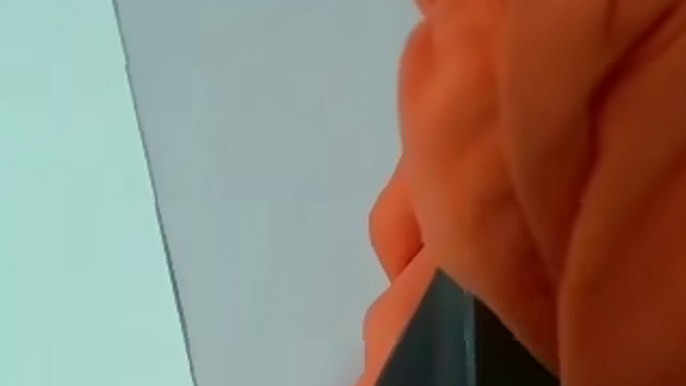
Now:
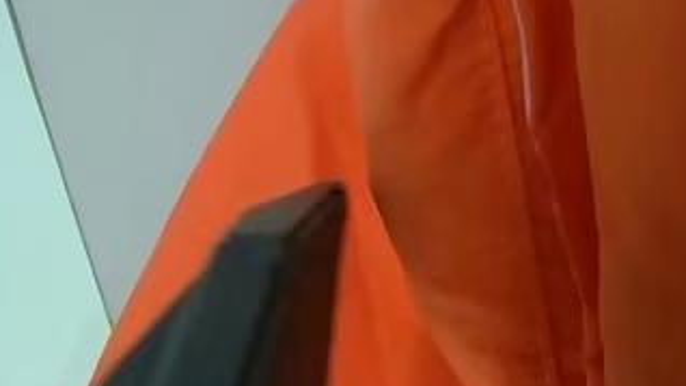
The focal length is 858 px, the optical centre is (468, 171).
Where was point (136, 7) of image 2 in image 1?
[271, 314]
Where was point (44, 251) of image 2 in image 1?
out of view
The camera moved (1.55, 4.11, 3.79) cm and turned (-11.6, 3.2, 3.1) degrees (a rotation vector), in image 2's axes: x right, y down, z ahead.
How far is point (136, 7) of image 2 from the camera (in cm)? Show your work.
Same point in image 1: (271, 314)
Lens distortion: small
With the camera's turn undone = (271, 314) rotated by (11.6, -3.2, -3.1) degrees = (226, 152)
Parallax in y = 152 − 7 = 145 px
Pixels from centre = 152 − 171 = -19 px
Depth = (focal length × move down − pixels from centre × move ahead) / parallax = (858 × 4.11 − (-19) × 3.79) / 145 = (3526.38 − (-72.01)) / 145 = 3598.39 / 145 = 24.8 cm
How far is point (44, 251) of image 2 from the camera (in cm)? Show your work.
Same point in image 1: out of view, so can't triangulate
Depth by eye ≈ 26.2 cm
